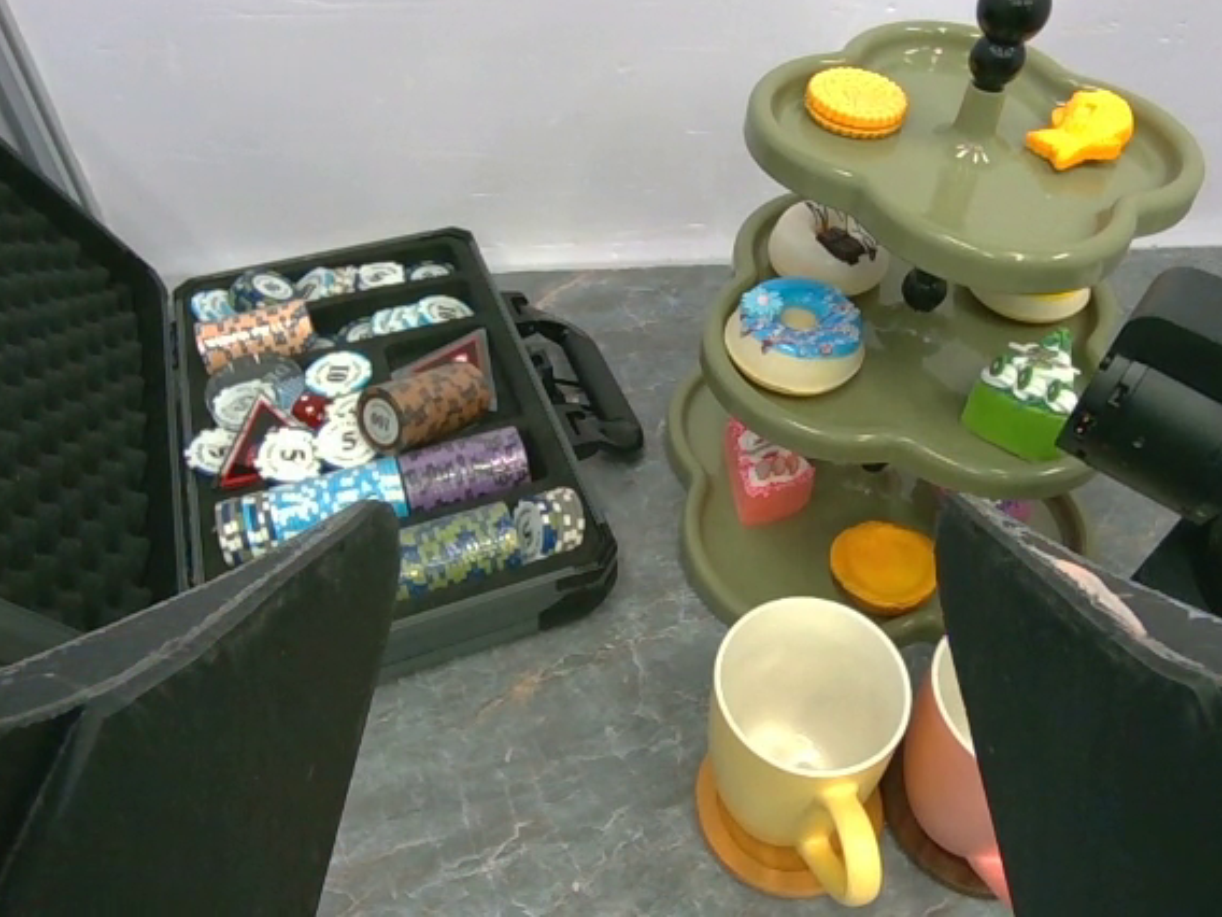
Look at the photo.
1. How wide is the blue donut at [829, 341], for grasping purposes?
6.0 cm wide.
2. Which one's further back, the pink mug at [943, 776] or the blue donut at [829, 341]?
The blue donut is deeper.
